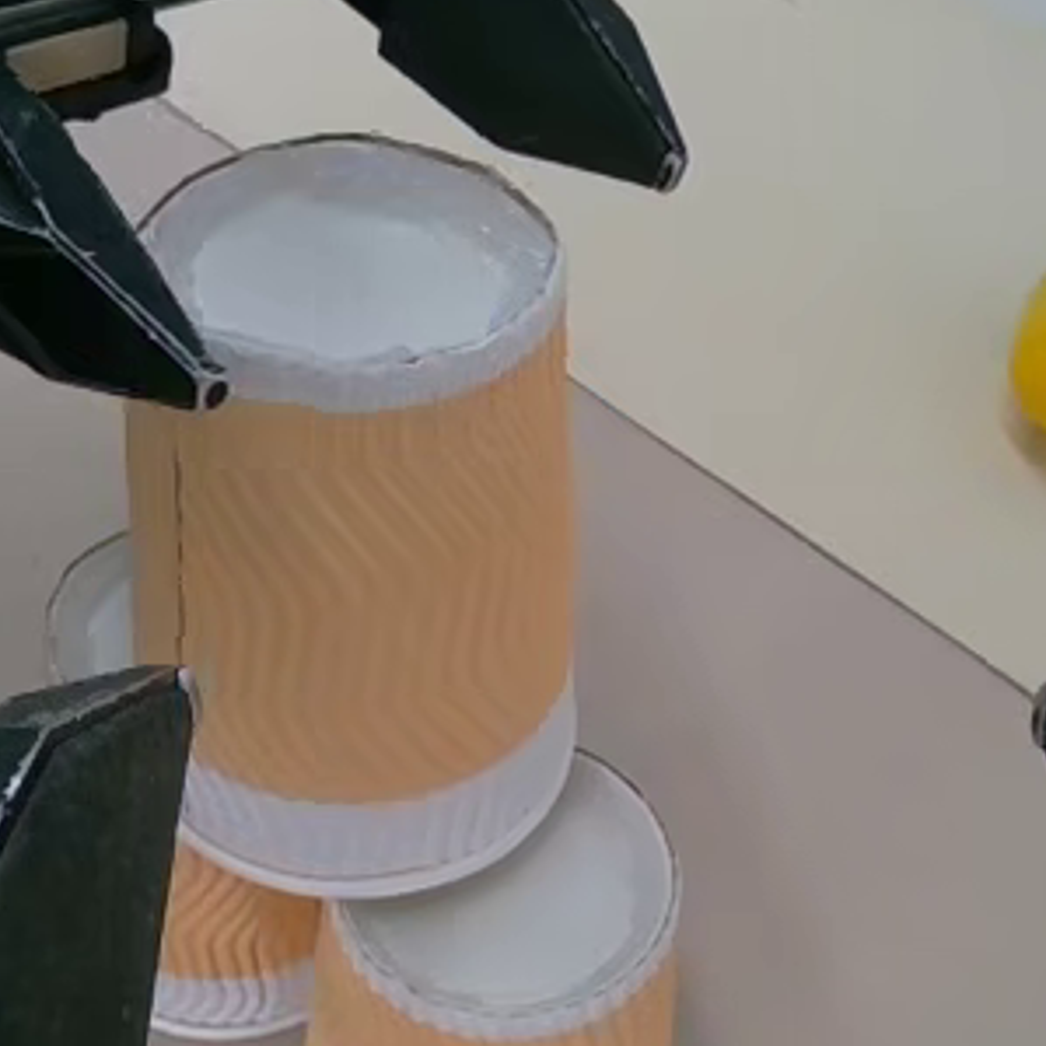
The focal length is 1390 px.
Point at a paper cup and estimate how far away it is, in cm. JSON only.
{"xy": [488, 1040], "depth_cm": 20.5}
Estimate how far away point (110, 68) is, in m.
0.189
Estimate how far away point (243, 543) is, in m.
0.174
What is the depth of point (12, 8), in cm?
17.1
